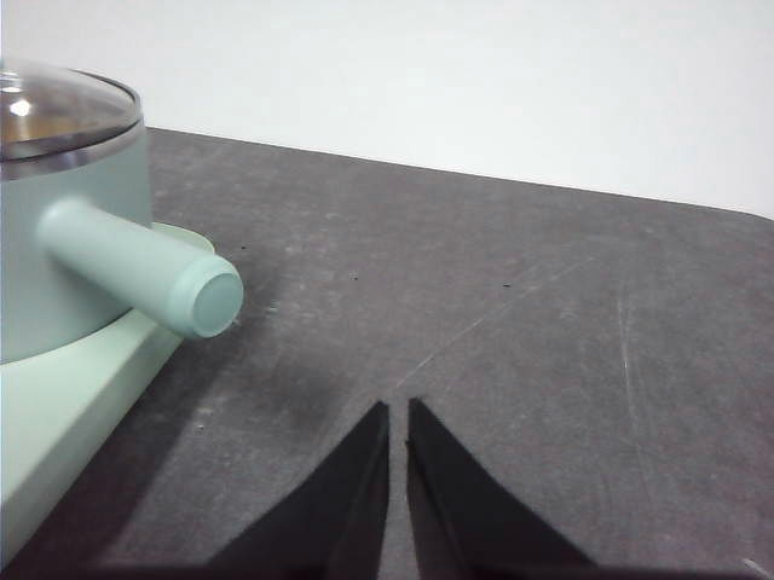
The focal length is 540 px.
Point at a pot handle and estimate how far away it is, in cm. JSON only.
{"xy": [145, 270], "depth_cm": 19.4}
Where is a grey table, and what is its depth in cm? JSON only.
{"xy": [544, 328], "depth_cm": 41.2}
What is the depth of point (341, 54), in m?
0.66
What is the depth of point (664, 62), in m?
0.63
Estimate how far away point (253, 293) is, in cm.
40.6
